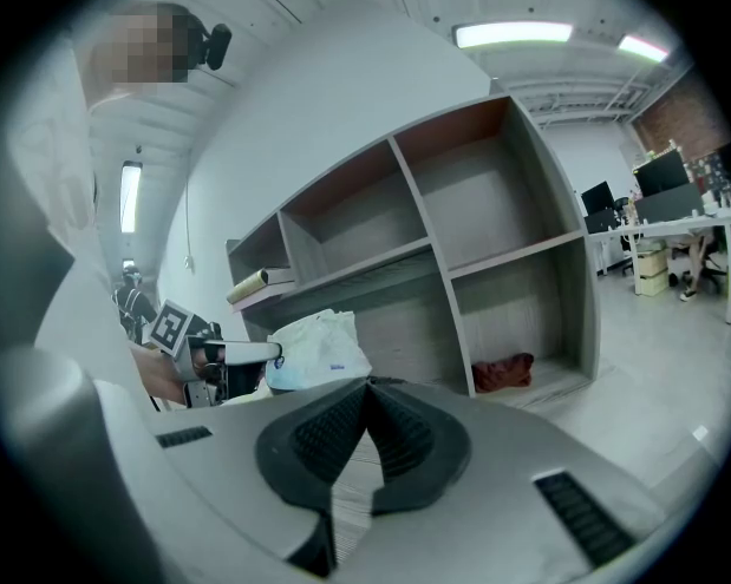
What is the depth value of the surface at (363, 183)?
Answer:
I'd estimate 0.413 m.
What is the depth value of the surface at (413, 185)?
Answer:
I'd estimate 0.268 m.
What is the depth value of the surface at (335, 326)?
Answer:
I'd estimate 0.194 m.
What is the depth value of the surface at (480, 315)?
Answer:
I'd estimate 0.370 m.
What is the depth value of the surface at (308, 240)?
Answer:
I'd estimate 0.478 m.
